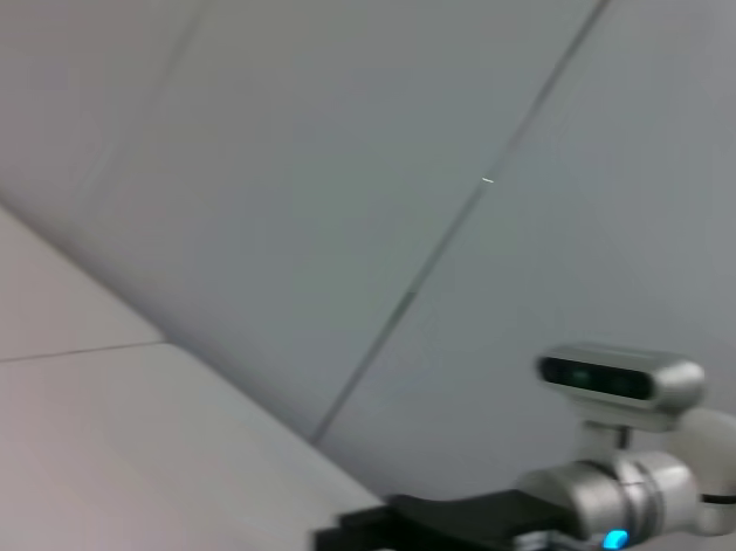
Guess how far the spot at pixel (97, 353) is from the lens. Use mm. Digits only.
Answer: 673
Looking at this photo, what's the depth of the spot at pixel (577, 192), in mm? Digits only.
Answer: 747
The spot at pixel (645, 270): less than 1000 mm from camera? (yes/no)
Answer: Yes
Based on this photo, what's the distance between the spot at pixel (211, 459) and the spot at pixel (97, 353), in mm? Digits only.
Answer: 156
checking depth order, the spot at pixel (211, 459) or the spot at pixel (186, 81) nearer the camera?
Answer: spot at pixel (211, 459)
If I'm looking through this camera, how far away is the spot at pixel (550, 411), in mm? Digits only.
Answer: 759
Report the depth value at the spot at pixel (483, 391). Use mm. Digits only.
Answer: 774
